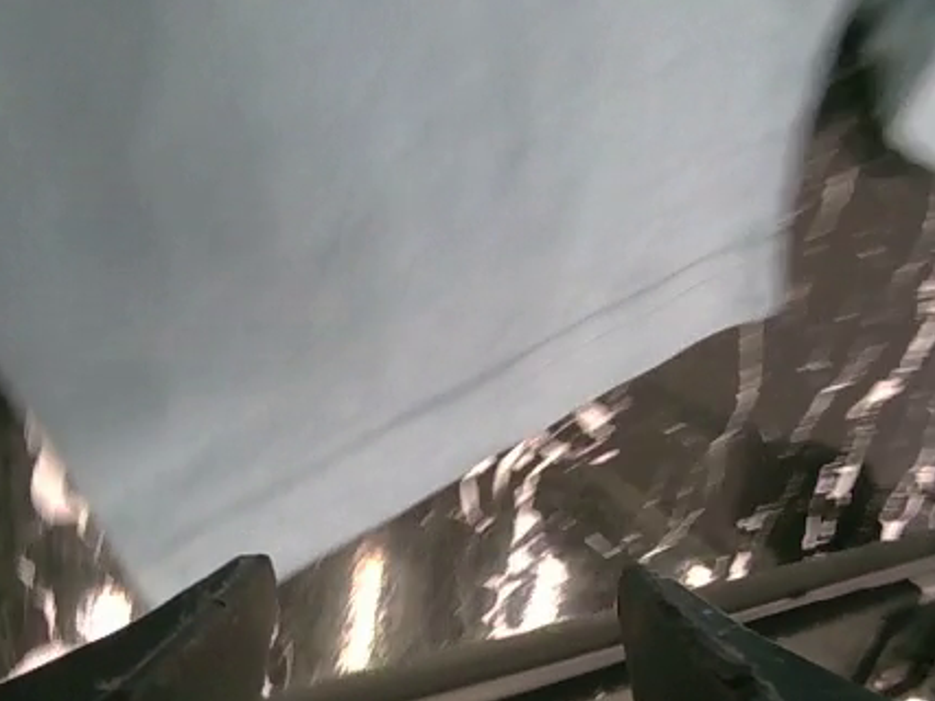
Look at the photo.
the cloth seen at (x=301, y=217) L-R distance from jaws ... 29 mm to the left.
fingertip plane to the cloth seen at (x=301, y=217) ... 66 mm.
